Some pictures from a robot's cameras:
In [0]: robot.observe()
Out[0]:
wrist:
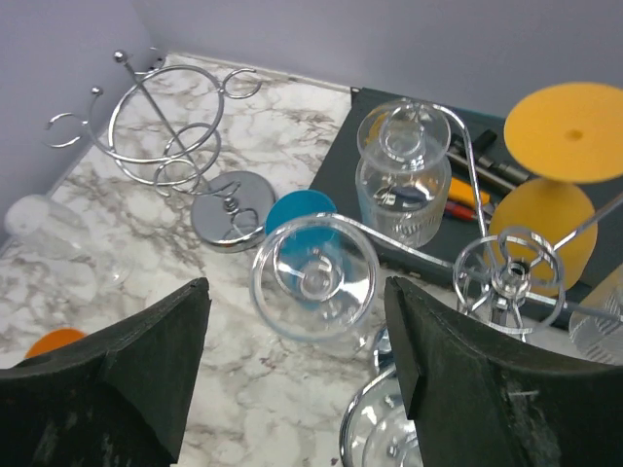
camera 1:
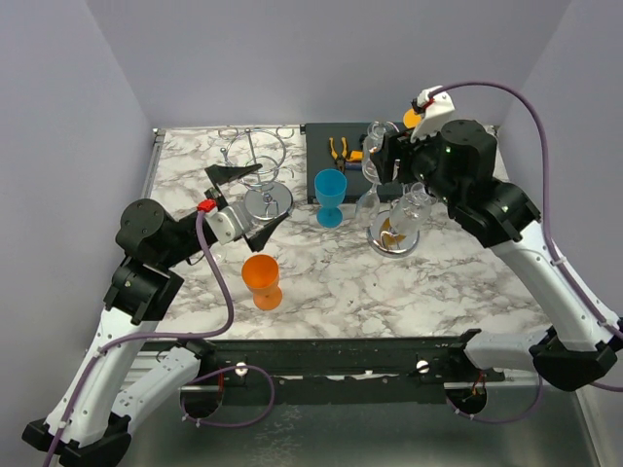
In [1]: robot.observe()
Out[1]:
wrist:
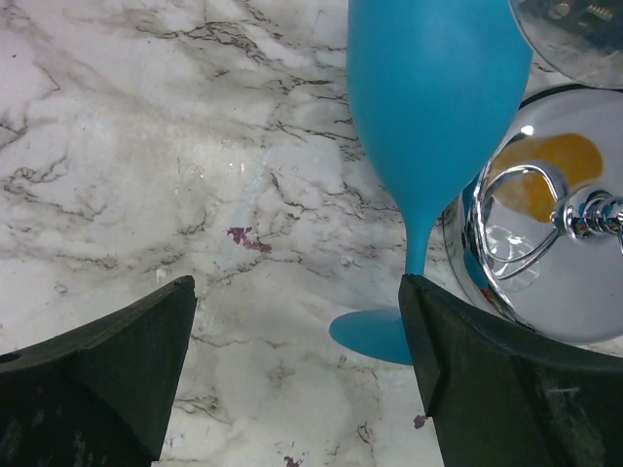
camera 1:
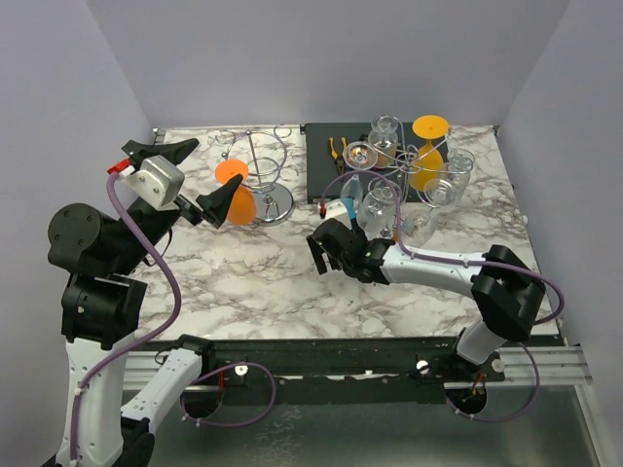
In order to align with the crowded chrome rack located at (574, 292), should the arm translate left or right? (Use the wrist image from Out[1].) Right.
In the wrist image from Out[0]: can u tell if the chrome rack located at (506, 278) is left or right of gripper Right.
